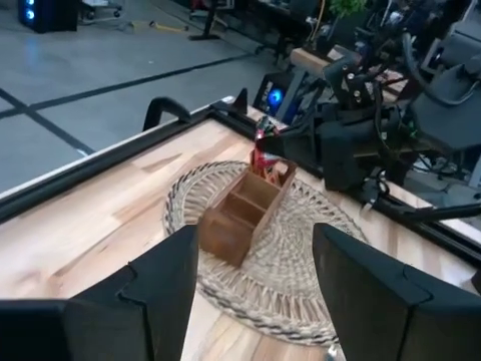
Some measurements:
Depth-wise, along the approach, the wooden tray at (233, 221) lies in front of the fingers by 29.3 centimeters.
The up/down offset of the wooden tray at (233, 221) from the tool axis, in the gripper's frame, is 13.9 centimeters down.
